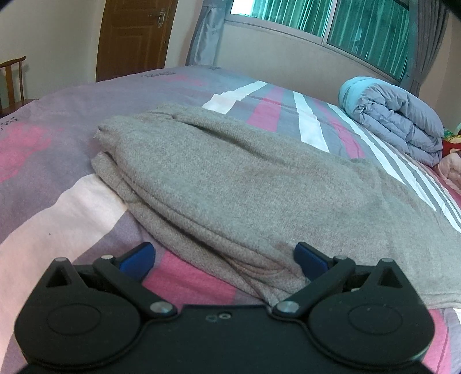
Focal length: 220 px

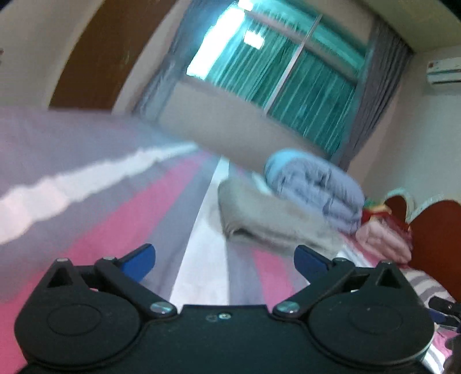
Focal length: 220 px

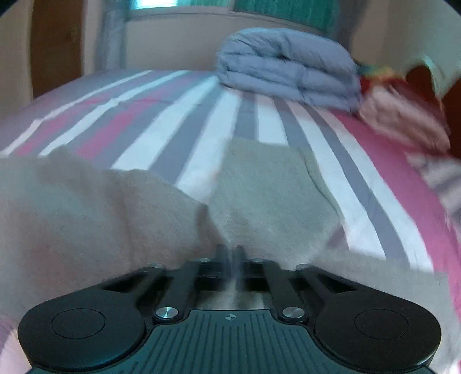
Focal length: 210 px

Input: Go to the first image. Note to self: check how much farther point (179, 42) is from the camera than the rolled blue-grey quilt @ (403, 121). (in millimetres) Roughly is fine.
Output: 742
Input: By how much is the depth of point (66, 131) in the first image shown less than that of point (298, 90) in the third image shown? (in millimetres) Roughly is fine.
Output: 431
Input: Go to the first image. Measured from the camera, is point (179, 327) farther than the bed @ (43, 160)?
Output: no
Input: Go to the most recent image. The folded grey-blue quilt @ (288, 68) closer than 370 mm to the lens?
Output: no
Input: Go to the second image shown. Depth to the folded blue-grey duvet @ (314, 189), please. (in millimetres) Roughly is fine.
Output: 939
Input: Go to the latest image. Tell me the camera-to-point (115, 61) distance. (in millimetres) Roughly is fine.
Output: 1176
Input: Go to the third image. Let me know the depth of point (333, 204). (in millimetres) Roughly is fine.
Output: 231
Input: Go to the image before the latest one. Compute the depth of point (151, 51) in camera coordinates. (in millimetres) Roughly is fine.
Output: 1459
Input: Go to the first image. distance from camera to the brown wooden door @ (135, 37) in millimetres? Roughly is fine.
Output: 1373
